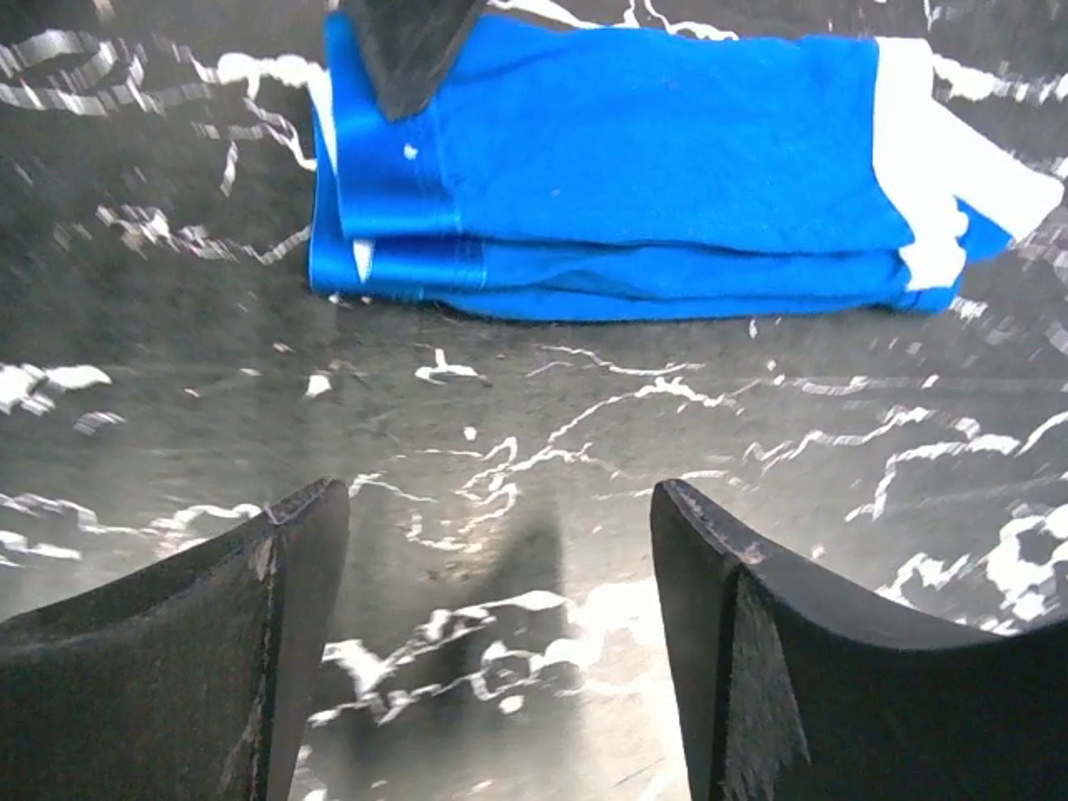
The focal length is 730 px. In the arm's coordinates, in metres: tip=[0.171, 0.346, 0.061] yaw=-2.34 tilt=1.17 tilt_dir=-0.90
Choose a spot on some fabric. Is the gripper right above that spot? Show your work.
Fabric: at (638, 174)
Spot straight below the gripper: (450, 522)
Error right in the image ≈ 0.046 m
Error up in the image ≈ 0.096 m
Image right, in the arm's axes = (cos(yaw), sin(yaw)) = (cos(-2.34), sin(-2.34)) = (-0.696, -0.718)
Image up, in the arm's axes = (-sin(yaw), cos(yaw)) = (0.718, -0.696)
Move = error right × image right + error up × image up = 0.046 × (-0.696, -0.718) + 0.096 × (0.718, -0.696) = (0.037, -0.100) m
Target = tip + move = (0.171, 0.346) + (0.037, -0.100) = (0.208, 0.246) m
Length of the move = √(0.037² + (-0.100)²) = 0.107 m
Lined up (within 0.02 m)? 0.107 ≥ 0.02, so no
